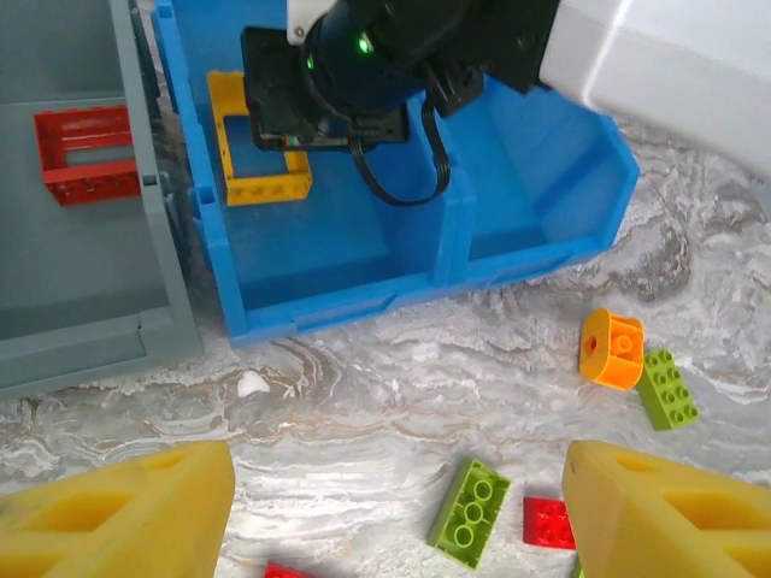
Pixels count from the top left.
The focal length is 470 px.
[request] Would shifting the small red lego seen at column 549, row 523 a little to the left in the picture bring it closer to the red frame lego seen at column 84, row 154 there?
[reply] Yes
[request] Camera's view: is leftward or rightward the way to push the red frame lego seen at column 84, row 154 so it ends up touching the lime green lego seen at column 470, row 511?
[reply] Rightward
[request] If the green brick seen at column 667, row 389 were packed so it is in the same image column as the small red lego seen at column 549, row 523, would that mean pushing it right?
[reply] No
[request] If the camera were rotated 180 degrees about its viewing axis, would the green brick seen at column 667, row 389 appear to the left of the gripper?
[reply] Yes
